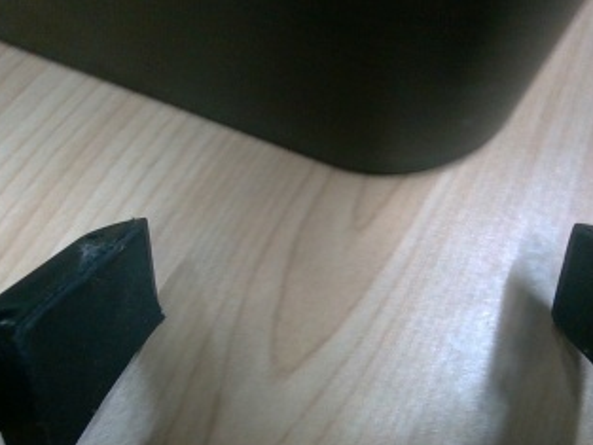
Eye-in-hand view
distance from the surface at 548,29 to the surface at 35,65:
141mm
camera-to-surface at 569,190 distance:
106mm
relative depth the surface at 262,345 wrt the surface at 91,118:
-29mm
